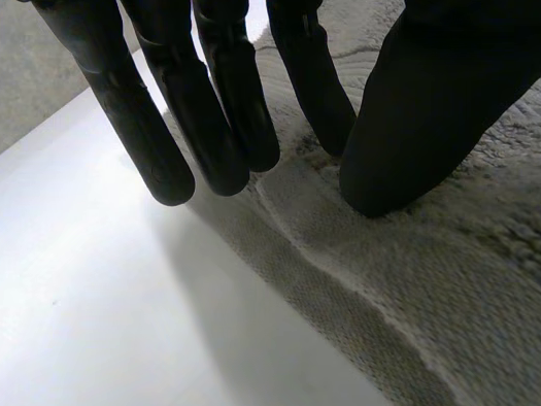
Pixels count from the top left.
**Question:** Along the viewing direction, how far away is point column 180, row 220 (cm)? Round it.
**Answer:** 18

**Question:** Along the viewing direction, how far away is point column 183, row 308 (cm)? Round it.
**Answer:** 14

**Question:** From the camera, how far is point column 138, row 380 (cm)? Round it.
**Answer:** 13

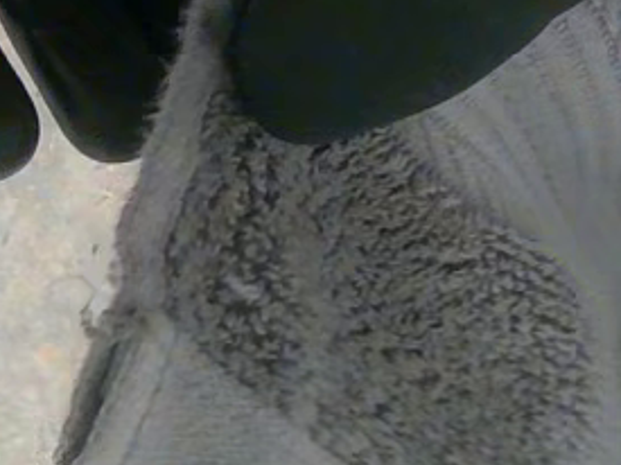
**Question:** Along the viewing direction, how far away is point column 116, row 199 (cm)? Round it.
**Answer:** 66

**Question:** Along the viewing direction, how far away is point column 68, row 251 (cm)? Round it.
**Answer:** 65

**Question:** From the camera, how far is point column 30, row 172 (cm)? Round it.
**Answer:** 64

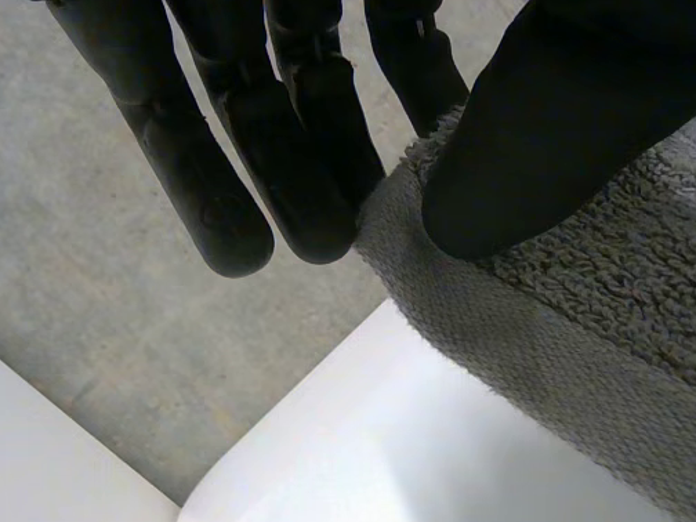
**Question:** Along the viewing direction, how far away is point column 521, row 468 (cm)? Round it.
**Answer:** 21

**Question:** Along the viewing direction, how far away is point column 58, row 115 (cm)? Round it.
**Answer:** 48

**Question:** From the camera, how far is point column 57, row 281 (cm)? Round it.
**Answer:** 50

